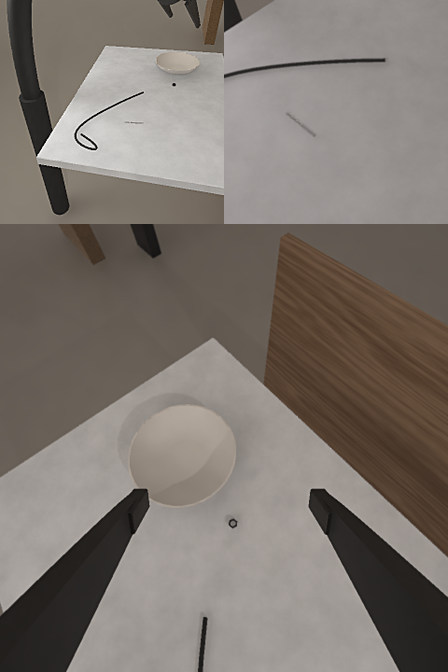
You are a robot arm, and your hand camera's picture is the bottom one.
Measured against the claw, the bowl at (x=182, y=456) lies left.
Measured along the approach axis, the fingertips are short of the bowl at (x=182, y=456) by 10.5 inches.
